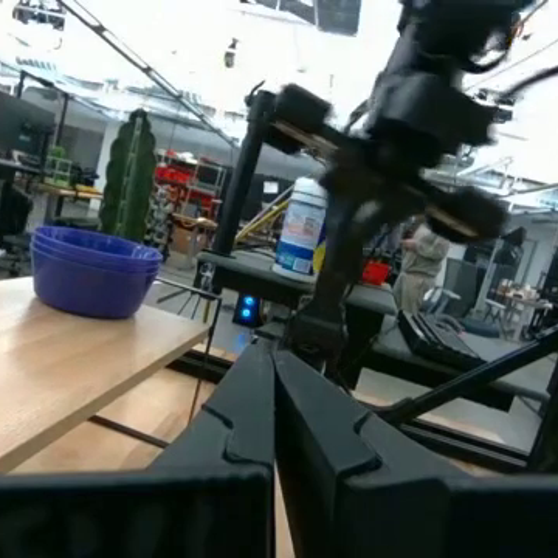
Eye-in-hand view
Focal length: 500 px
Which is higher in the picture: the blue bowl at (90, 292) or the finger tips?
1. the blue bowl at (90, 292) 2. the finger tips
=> 1
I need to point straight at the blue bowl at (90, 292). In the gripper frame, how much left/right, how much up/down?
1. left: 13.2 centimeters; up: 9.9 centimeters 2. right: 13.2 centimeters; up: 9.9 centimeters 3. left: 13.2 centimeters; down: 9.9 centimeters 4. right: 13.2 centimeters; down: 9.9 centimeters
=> 3
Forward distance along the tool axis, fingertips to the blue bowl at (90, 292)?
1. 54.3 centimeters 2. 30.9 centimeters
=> 2
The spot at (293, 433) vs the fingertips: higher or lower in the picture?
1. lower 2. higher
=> 1
